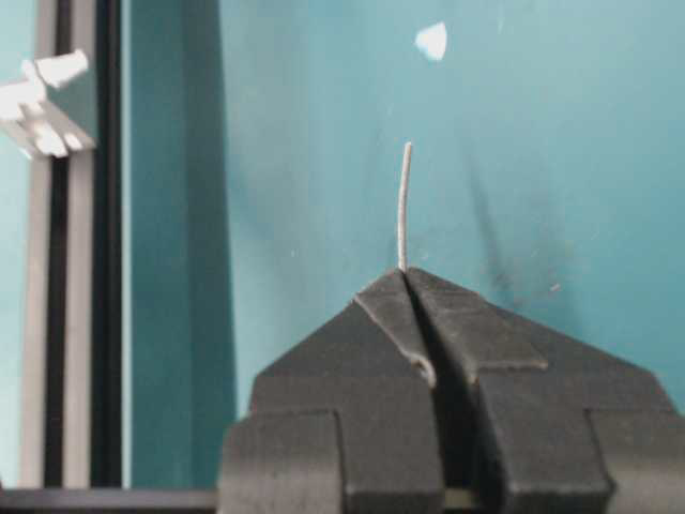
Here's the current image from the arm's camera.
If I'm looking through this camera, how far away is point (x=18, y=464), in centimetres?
17.5
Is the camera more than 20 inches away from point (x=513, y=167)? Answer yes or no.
No
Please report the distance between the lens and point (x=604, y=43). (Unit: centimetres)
22.3
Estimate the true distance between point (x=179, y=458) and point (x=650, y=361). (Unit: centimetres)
13.9
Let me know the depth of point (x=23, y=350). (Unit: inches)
7.2
